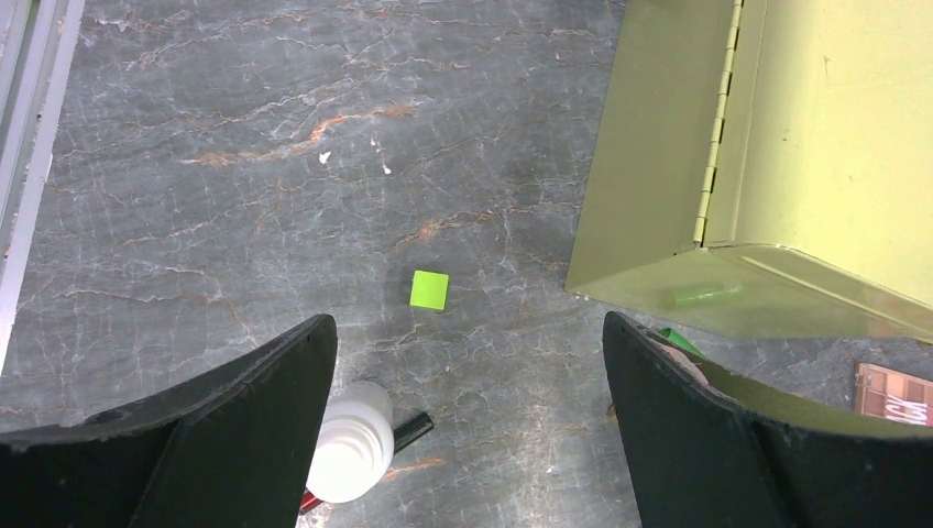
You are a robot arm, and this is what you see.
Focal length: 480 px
(1) Gripper yanks the white bottle at pixel x=354, y=448 sideways, camera view: which way does it go, right or left?
Solution: right
(2) Is it false that the small green cube at pixel x=429, y=285 is closer to the camera than the white bottle at pixel x=354, y=448?
Solution: yes
